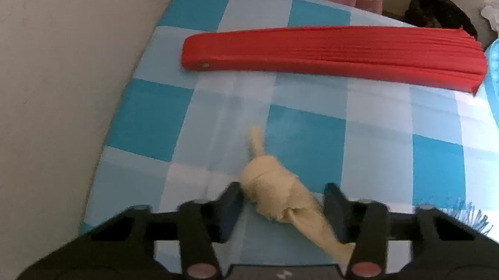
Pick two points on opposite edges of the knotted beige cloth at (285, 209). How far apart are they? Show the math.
True size ≈ 2.3 cm
Opposite edges: (273, 219), (309, 191)
Size in pixels = √((309 − 273)² + (219 − 191)²) = 46 px
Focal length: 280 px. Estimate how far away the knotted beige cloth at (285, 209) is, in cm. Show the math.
Distance from the camera = focal length × true size ÷ size in pixels = 280 × 2.3 ÷ 46 = 14.0 cm
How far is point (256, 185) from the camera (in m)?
0.139
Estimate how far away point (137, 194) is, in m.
0.157
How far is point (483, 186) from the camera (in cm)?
19.1
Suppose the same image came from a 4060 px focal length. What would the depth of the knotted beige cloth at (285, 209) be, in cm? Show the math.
Distance from the camera = focal length × true size ÷ size in pixels = 4060 × 2.3 ÷ 46 = 203.0 cm
